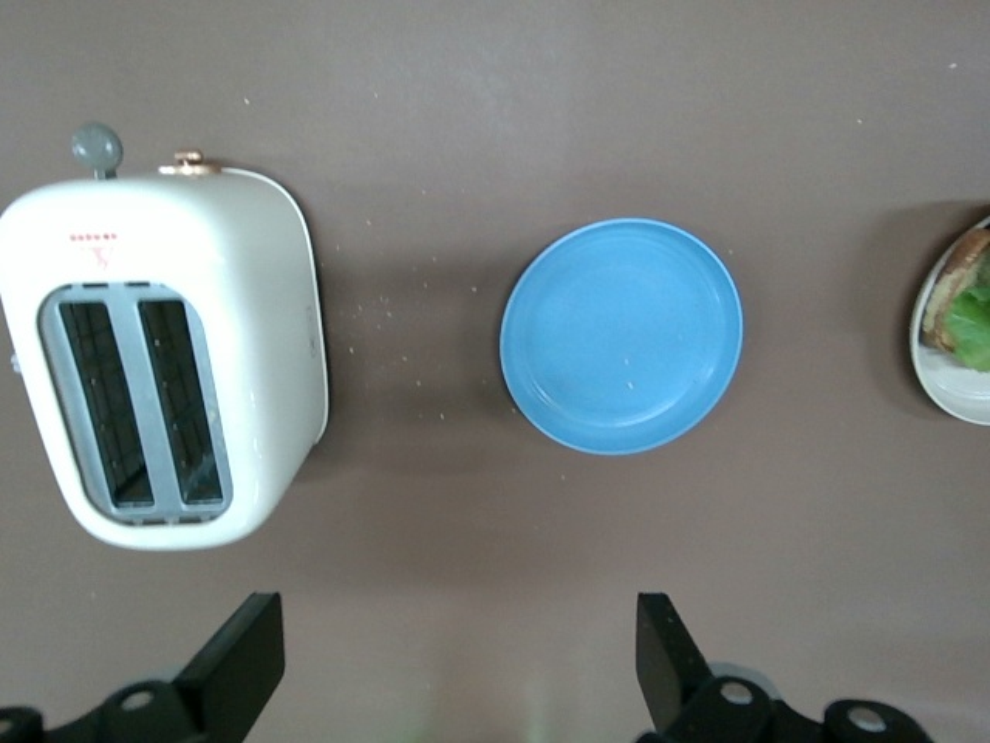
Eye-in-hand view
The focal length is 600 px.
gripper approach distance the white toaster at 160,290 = 164 millimetres
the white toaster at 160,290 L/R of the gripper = Left
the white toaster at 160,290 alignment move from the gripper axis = 172 millimetres left, 95 millimetres up
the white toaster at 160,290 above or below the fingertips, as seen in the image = Above
